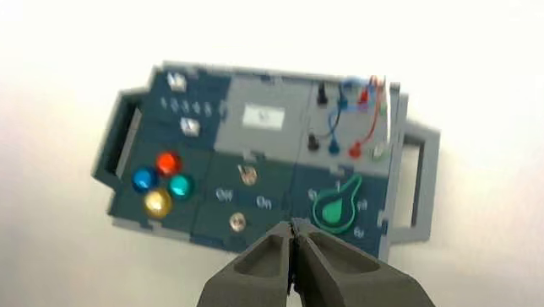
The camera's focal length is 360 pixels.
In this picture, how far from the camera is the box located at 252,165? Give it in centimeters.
40.9 centimeters
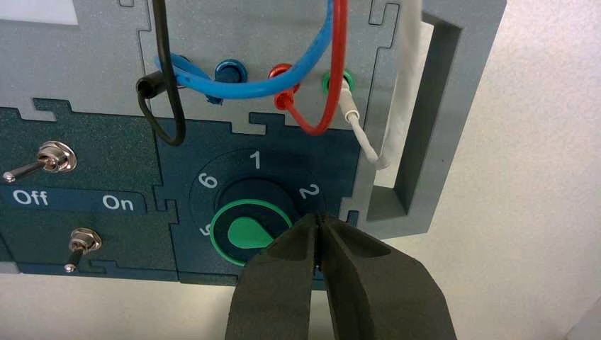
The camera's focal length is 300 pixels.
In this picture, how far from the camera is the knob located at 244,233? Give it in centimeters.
14.7 centimeters
